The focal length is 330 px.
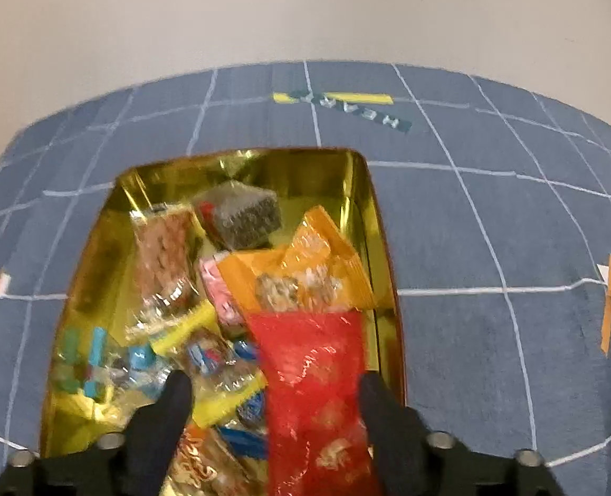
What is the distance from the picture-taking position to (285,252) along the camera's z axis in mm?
176

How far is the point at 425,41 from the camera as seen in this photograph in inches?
15.11

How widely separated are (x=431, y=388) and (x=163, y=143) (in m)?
0.330

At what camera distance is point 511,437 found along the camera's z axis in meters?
0.145

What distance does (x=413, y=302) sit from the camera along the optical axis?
0.200 meters

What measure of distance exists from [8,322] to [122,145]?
228mm

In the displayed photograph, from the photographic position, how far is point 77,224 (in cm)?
25.1

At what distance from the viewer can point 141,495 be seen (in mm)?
50

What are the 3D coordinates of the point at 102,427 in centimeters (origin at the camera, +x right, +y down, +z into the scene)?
(-12.4, 10.7, 14.8)

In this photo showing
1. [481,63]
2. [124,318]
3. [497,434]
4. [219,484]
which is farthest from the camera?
[481,63]

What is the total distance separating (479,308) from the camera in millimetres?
197

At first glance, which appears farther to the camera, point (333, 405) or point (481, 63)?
point (481, 63)

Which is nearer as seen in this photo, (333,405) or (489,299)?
(333,405)

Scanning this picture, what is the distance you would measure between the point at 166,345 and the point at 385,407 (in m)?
0.125

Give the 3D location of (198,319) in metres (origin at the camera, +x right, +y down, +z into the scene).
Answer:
(-0.059, 0.039, 0.169)

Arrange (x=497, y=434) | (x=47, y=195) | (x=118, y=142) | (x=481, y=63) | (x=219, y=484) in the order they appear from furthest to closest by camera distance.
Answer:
1. (x=481, y=63)
2. (x=118, y=142)
3. (x=47, y=195)
4. (x=497, y=434)
5. (x=219, y=484)

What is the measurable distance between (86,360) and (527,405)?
28.1cm

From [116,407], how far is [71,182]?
0.869ft

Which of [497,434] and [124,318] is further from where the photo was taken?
[124,318]

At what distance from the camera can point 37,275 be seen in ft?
0.713

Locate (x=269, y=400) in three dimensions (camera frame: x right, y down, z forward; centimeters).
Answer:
(-1.5, 6.8, 13.4)

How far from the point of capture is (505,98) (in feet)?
1.257

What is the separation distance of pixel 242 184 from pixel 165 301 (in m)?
0.092
